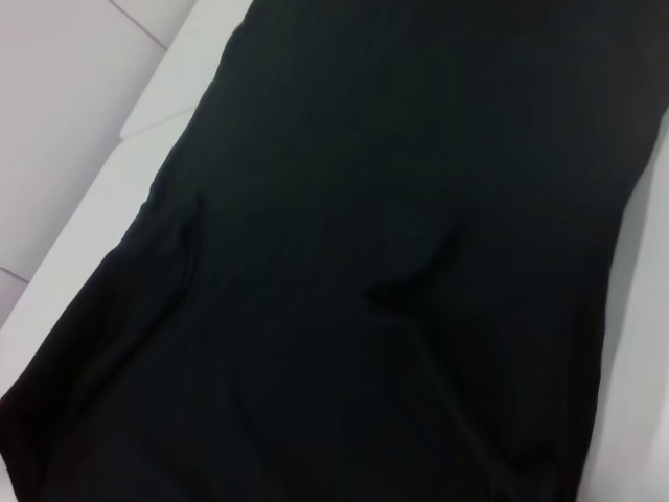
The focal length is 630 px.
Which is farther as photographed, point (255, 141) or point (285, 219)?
point (255, 141)

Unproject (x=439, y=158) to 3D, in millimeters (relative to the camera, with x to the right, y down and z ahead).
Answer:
(54, -52, 347)

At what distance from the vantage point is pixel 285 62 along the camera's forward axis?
0.59 meters

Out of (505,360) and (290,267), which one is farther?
(290,267)

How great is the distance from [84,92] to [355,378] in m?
0.74

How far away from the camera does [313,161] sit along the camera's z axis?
1.464 ft

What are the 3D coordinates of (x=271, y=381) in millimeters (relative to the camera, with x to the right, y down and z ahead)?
(-38, 70, 346)

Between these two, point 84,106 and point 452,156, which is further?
point 84,106

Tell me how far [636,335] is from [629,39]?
148mm

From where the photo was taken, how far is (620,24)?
310mm

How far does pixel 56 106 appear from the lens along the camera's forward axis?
34.03 inches

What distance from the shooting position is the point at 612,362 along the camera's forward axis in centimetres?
23.9

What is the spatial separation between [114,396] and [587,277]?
344 mm

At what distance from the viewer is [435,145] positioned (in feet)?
1.17

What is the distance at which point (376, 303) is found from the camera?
0.32 metres

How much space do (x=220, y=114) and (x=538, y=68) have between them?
0.38 metres

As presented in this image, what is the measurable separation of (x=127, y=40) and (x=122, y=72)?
4.8 cm

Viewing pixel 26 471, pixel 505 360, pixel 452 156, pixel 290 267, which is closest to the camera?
pixel 505 360

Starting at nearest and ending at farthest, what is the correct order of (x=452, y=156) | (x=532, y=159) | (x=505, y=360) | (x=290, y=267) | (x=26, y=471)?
(x=505, y=360) → (x=532, y=159) → (x=452, y=156) → (x=290, y=267) → (x=26, y=471)

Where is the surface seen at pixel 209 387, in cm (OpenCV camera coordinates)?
(-7.9, 8.1, 38.5)

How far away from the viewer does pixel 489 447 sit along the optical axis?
242mm

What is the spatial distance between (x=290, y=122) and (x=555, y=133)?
25.9cm

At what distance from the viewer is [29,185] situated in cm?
84.4
